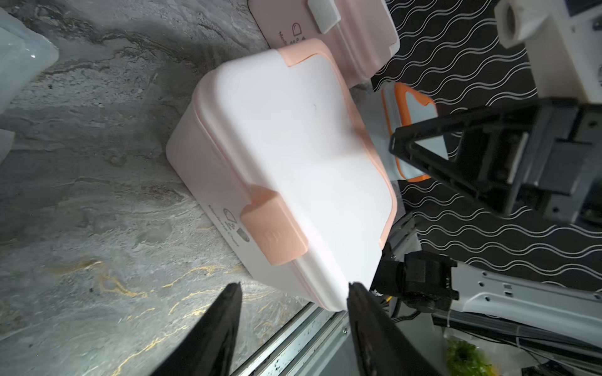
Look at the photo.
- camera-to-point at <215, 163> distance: 16.1 cm.
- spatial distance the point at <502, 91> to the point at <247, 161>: 63.2 cm.
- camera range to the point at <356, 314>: 8.5 cm.
